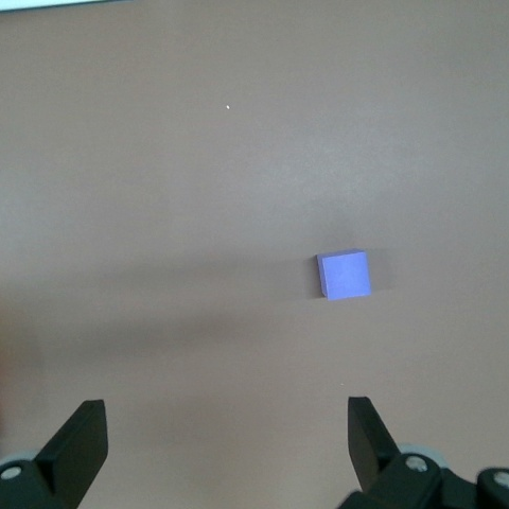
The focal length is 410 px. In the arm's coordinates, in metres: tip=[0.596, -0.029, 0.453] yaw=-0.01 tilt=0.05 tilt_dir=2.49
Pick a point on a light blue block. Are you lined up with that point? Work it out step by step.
Light blue block: pixel (343, 269)
Where the gripper would land: (257, 269)
Offset right in the image: about 0.118 m
Offset up in the image: about 0.005 m
Image right, in the arm's axes = (cos(yaw), sin(yaw)) = (cos(-0.01), sin(-0.01)) = (1.000, -0.010)
Image up, in the arm's axes = (-sin(yaw), cos(yaw)) = (0.010, 1.000)
Move = offset right * image right + offset up * image up = 0.118 * (1.000, -0.010) + 0.005 * (0.010, 1.000) = (0.118, 0.004) m
Goal = tip + move = (0.596, -0.029) + (0.118, 0.004) = (0.714, -0.025) m
Distance to move = sqrt(0.118^2 + 0.004^2) = 0.118 m
Lined up (within 0.02 m)? 0.118 >= 0.02, so no
